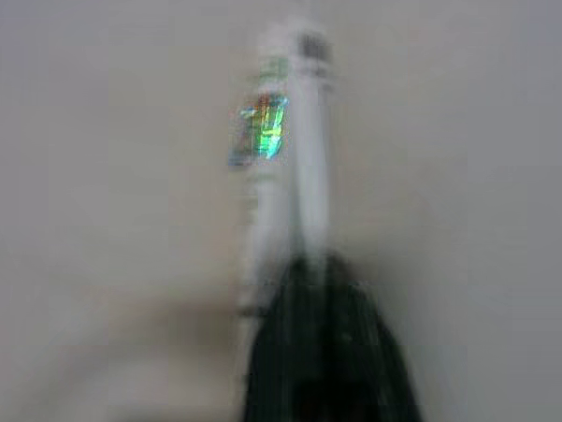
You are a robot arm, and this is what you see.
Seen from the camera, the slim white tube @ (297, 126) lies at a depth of 10.1 cm.
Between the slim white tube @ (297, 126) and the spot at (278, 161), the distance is 1.1 cm.
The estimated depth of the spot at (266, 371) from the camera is 6.7 cm.
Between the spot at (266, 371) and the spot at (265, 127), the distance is 6.4 cm.
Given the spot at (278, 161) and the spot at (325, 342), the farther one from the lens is the spot at (278, 161).
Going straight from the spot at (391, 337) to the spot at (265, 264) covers 3.6 cm.
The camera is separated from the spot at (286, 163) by 10.1 cm.
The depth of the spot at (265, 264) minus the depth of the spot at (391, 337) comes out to 2.3 cm.
